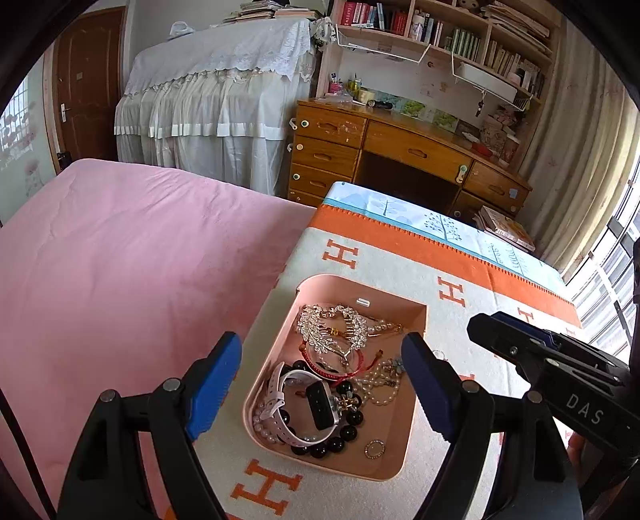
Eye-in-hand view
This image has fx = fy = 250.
Which is nearer to the camera, would you say: the pink bedsheet at (120,260) or the point at (195,191)?

The pink bedsheet at (120,260).

distance the point at (295,110) and the point at (525,200)

Around 121.4 cm.

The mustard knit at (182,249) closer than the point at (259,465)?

Not in the image.

Estimate, in the real 3D scene, the distance from the orange-and-white H-pattern blanket at (460,280) to the point at (509,252).

Around 23.9 cm.

